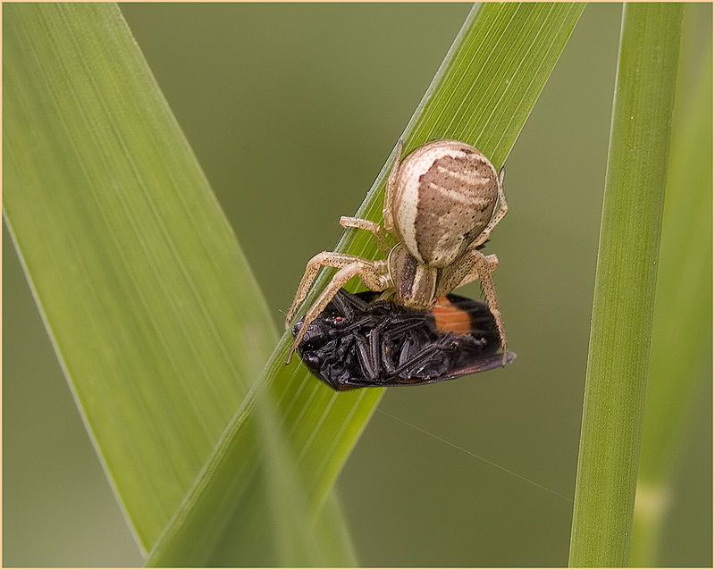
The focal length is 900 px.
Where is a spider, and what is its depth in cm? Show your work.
Position in the image: (422, 234)
Opposite edges: (286, 359), (502, 168)
Apparent span = sqrt((502 - 286)^2 + (359 - 168)^2) = 288 px
Physical span: about 1.3 cm
Depth = focal length * physical span / apparent span = 900 * 1.3 / 288 = 4.1 cm
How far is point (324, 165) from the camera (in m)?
0.058
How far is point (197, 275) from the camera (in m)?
0.036
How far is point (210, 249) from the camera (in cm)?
3.7
